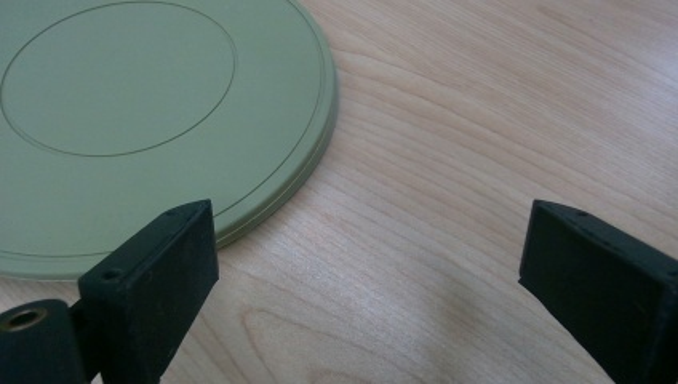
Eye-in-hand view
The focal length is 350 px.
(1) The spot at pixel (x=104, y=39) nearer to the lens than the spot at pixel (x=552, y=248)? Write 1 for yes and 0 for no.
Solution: 0
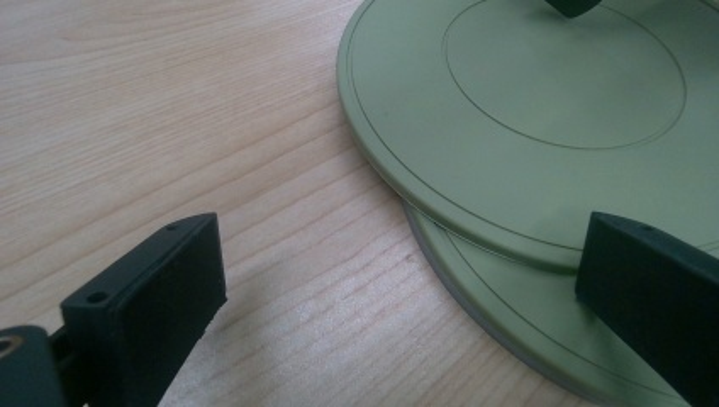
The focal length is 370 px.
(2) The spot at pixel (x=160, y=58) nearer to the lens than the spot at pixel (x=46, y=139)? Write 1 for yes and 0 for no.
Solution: 0
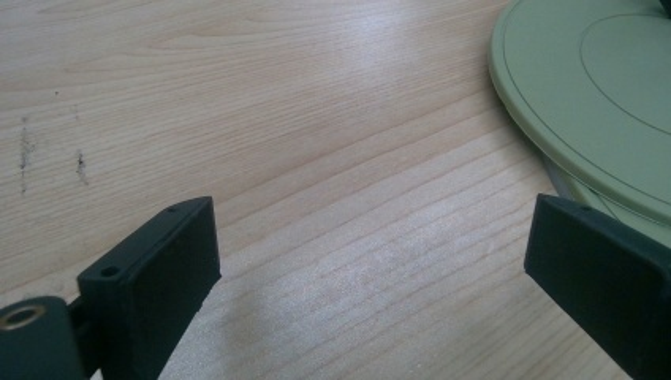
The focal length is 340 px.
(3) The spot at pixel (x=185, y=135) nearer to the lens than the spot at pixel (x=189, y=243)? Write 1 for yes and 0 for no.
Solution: 0
